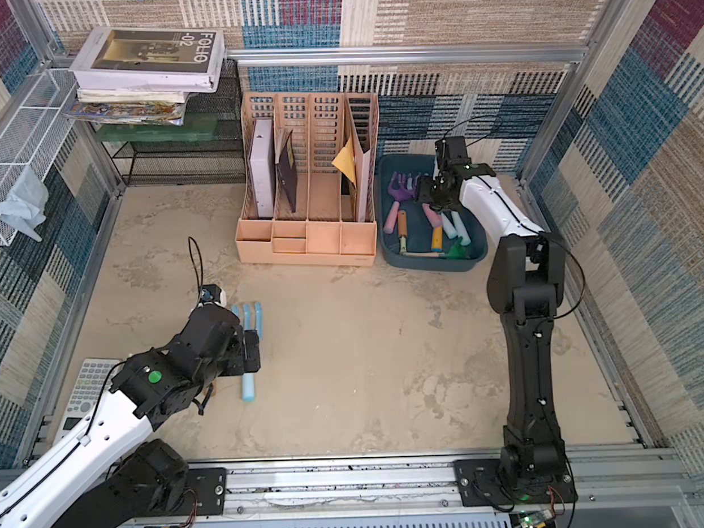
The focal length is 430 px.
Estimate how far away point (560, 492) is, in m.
0.739
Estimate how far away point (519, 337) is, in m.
0.658
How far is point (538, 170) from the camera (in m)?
1.217
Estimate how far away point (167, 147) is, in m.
1.185
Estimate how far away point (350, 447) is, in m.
0.800
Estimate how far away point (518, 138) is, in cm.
118.7
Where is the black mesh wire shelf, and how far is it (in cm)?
(208, 140), 96.3 cm
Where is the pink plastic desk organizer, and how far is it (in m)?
(311, 159), 1.198 m
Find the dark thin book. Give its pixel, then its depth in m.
(288, 165), 1.141 m
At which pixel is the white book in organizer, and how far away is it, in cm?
(263, 158), 98.4 cm
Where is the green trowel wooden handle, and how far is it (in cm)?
(401, 217), 111.9 cm
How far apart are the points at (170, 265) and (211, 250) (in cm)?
10.5
